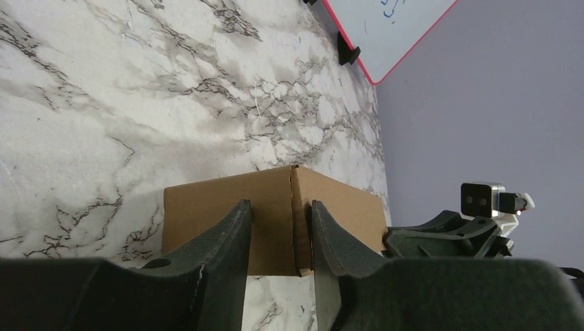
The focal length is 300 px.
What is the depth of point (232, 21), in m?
0.27
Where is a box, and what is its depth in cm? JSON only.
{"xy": [282, 189], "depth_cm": 14.6}
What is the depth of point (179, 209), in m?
0.17
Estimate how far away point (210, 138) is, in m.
0.22
